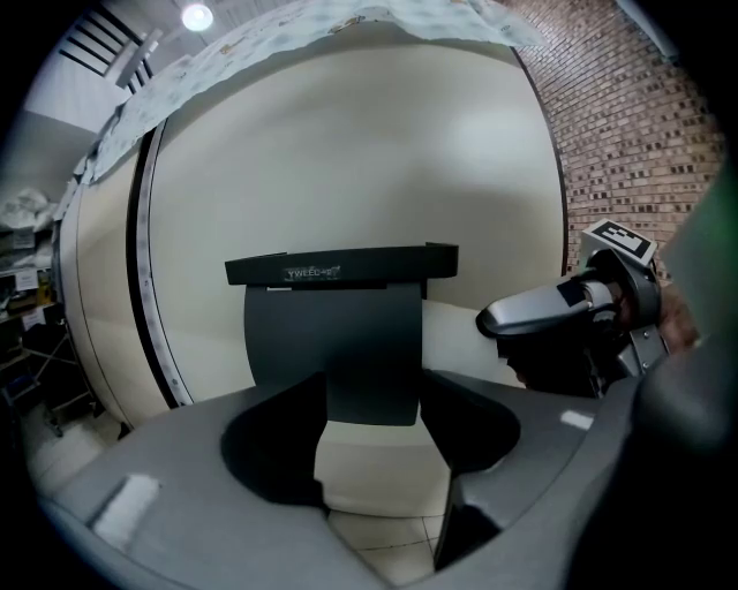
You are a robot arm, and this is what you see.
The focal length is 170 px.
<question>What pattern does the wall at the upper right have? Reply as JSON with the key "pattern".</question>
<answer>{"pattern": "brick"}</answer>
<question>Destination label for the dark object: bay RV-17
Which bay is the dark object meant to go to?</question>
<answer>Bay RV-17</answer>
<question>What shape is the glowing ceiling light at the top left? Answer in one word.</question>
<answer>Round</answer>
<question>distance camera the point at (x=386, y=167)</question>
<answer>about 18.0 centimeters</answer>
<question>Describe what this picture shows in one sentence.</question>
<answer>A wide fisheye view past grey and black gripper parts shows a dark object in front of a large plain cream surface, with another handheld device on the right and cluttered shelves on the left.</answer>
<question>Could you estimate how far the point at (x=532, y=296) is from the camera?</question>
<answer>about 8.6 centimeters</answer>
